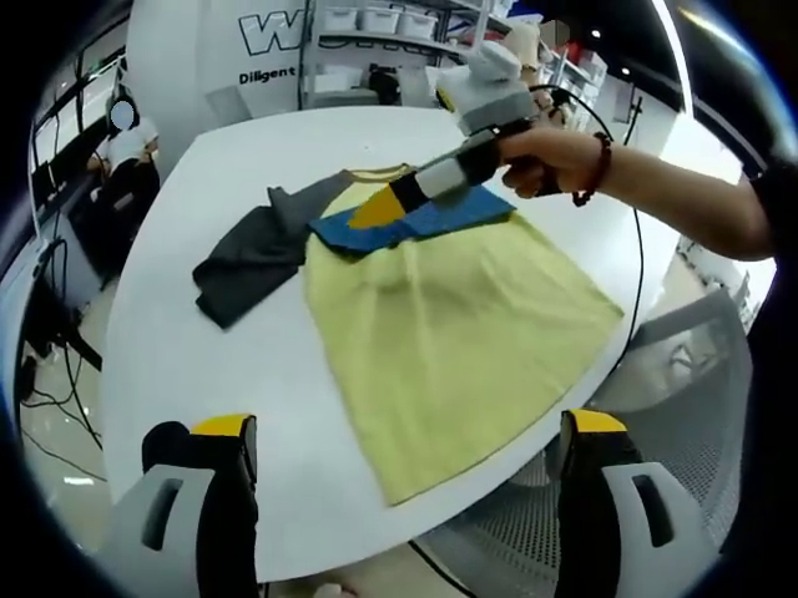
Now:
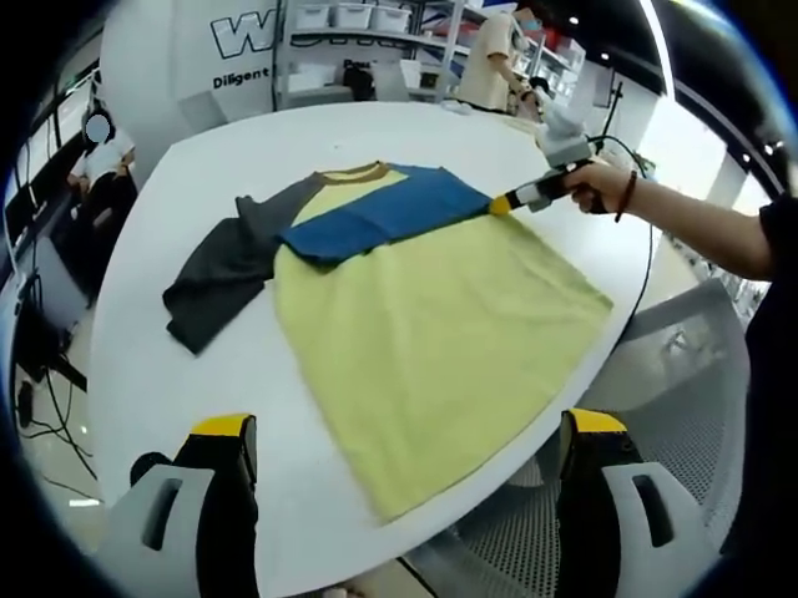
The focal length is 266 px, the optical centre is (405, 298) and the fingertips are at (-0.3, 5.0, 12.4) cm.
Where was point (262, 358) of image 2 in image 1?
[290, 338]
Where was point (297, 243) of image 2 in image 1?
[326, 233]
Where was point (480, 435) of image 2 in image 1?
[493, 425]
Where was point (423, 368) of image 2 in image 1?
[442, 358]
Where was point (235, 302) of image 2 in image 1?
[266, 283]
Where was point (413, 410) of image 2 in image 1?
[430, 399]
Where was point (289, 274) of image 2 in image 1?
[318, 261]
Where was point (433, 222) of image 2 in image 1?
[457, 223]
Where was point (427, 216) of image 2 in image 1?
[451, 217]
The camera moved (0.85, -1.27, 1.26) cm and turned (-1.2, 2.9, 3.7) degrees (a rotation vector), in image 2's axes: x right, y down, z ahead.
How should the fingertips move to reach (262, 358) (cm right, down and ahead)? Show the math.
Match in image 1: (290, 338)
Lens distortion: too large to triangulate
Depth ~ 19.2 cm
Right of the camera ~ -11.8 cm
Down from the camera ~ 4.9 cm
Offset = (right, down, depth) - fingertips = (-11.8, 4.9, 19.2) - (-0.3, 5.0, 12.4) = (-11.5, -0.1, 6.8) cm
Between the fingers? no
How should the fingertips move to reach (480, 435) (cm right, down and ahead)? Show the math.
Match in image 1: (493, 425)
Lens distortion: too large to triangulate
Depth ~ 17.9 cm
Right of the camera ~ 5.8 cm
Down from the camera ~ 10.5 cm
Offset = (right, down, depth) - fingertips = (5.8, 10.5, 17.9) - (-0.3, 5.0, 12.4) = (6.1, 5.5, 5.5) cm
Between the fingers? no
